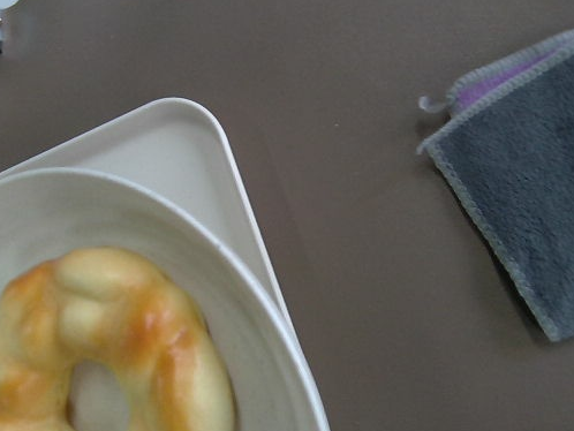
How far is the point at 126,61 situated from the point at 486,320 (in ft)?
0.80

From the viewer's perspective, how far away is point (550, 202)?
24.4cm

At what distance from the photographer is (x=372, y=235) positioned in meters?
0.27

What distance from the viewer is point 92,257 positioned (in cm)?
18.4

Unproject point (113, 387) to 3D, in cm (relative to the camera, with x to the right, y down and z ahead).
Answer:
(-6.5, 6.4, 19.9)

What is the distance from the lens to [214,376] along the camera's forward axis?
0.558 ft

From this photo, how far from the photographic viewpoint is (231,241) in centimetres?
28.7

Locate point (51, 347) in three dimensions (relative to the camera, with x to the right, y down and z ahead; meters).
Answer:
(-0.082, 0.046, 0.187)

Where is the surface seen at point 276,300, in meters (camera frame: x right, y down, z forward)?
(-0.006, 0.044, 0.275)

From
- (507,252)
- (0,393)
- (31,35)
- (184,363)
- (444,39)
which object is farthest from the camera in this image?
(31,35)

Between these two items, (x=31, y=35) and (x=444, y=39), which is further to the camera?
(x=31, y=35)

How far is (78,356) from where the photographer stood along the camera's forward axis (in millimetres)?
188

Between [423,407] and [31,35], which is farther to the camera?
[31,35]

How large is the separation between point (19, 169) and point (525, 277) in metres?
0.28

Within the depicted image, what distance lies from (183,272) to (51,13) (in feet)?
0.76

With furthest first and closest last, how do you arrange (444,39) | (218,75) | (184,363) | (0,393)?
(218,75), (444,39), (0,393), (184,363)

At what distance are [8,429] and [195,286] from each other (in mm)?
84

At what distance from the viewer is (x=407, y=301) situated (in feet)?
0.86

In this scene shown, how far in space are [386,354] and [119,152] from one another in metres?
0.19

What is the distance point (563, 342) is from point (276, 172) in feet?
0.53

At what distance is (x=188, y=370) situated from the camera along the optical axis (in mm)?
168

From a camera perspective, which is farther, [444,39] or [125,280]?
[444,39]

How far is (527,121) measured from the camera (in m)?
0.25
